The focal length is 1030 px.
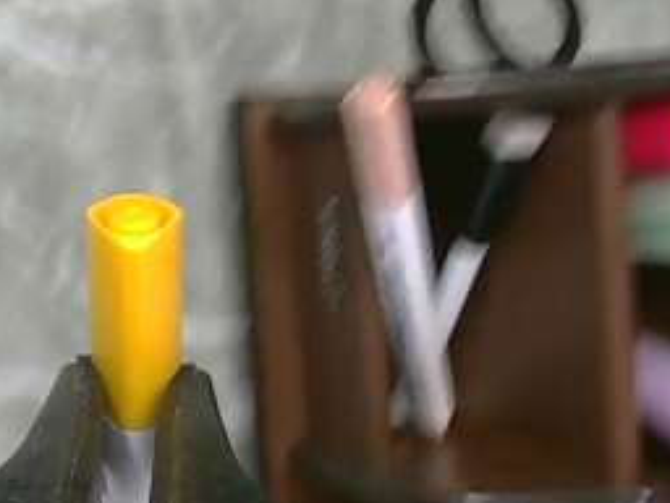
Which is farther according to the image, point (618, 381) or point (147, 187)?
point (147, 187)

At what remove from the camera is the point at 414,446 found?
0.295m

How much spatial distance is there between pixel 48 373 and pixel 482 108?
14.7 cm

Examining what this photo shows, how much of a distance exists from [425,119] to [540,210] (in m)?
0.039

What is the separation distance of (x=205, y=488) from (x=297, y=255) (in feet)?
0.710

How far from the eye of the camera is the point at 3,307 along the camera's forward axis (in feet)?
0.960

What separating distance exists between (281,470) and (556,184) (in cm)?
12.0

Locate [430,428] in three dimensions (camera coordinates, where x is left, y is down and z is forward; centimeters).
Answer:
(-2.6, 5.0, 29.9)

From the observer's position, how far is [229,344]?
32.7 centimetres

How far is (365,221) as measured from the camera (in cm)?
27.6

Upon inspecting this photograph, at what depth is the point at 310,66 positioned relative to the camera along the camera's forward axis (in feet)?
1.113

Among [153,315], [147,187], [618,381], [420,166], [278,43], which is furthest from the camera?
[278,43]

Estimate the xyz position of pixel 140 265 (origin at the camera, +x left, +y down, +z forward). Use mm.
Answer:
(25, 2, 129)

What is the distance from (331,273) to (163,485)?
0.200m

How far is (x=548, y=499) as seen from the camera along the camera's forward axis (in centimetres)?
26.1

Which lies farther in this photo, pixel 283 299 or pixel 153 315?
pixel 283 299

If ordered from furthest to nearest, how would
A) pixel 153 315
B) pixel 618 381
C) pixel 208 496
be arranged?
pixel 618 381 → pixel 153 315 → pixel 208 496

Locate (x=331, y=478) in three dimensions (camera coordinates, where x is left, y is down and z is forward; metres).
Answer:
(0.002, 0.064, 0.293)

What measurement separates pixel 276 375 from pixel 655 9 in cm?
20.9

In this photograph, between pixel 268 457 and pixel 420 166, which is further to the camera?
pixel 268 457

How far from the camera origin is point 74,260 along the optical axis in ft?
0.992

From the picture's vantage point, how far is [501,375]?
0.954 feet

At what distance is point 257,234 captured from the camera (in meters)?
0.311
